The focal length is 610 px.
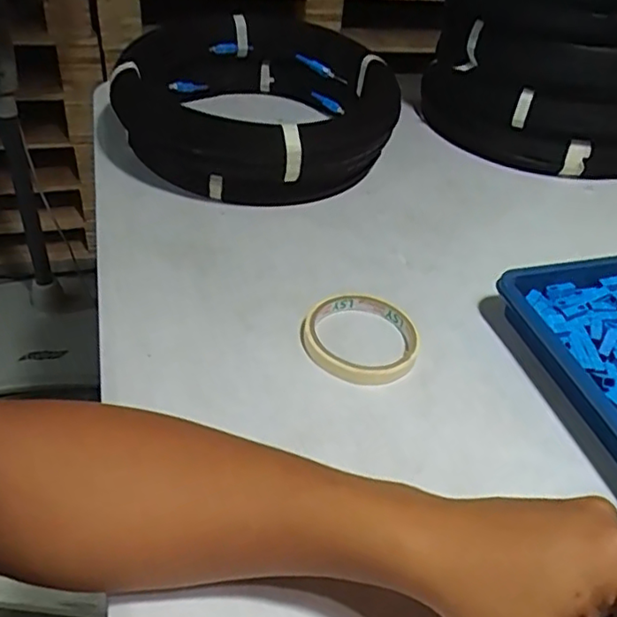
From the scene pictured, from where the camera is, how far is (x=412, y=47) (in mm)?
1422

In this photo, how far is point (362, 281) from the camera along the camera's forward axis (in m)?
0.526

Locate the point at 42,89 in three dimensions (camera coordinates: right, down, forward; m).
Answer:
(-0.556, -0.458, 1.272)

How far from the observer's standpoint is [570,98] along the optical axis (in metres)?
0.649

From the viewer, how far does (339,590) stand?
325 millimetres

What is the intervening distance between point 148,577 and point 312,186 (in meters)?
0.395

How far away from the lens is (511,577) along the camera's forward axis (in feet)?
0.835

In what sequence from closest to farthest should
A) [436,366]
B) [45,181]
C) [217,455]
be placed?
[217,455] < [436,366] < [45,181]

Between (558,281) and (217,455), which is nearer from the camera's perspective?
(217,455)

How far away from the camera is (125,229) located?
1.769ft

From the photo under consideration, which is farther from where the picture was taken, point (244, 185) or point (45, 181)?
point (45, 181)

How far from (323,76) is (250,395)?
0.476 meters

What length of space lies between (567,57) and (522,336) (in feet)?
1.048

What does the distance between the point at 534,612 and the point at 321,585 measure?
11.8cm

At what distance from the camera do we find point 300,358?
1.487ft

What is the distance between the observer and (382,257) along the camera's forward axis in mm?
557

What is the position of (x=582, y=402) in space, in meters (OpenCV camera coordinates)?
(0.195, 0.067, 0.433)

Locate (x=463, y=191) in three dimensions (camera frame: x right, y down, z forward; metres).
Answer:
(0.167, -0.126, 0.655)

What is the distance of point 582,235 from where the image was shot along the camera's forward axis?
24.90 inches

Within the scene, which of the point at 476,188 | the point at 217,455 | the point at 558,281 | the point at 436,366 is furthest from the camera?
the point at 476,188

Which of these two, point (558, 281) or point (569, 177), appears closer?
point (558, 281)

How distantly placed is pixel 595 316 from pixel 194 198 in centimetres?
38.0

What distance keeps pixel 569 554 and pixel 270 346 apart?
25.8 centimetres
